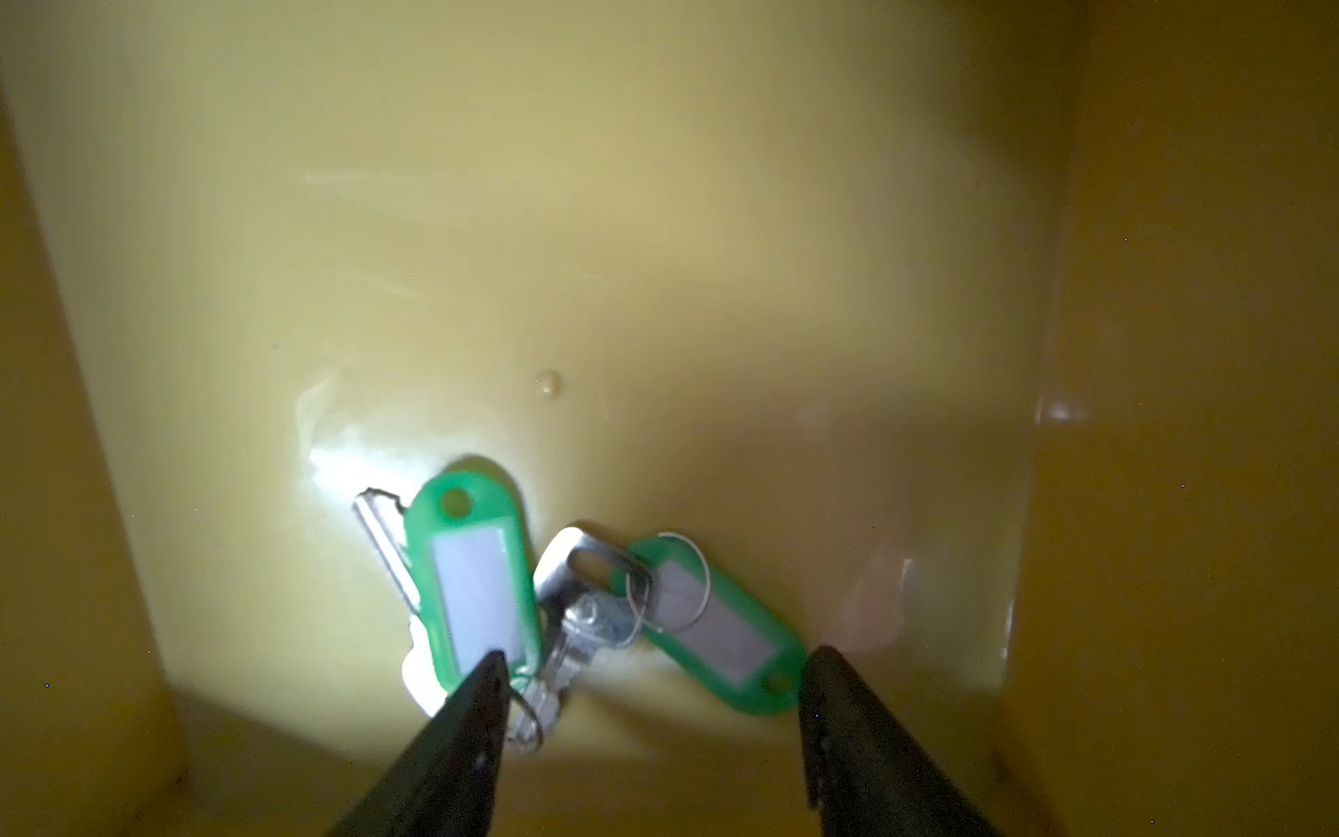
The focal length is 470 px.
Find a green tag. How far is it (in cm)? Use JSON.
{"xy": [462, 521], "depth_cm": 9.0}
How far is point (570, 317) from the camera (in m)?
0.09
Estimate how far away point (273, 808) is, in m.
0.11
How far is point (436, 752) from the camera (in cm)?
6.7
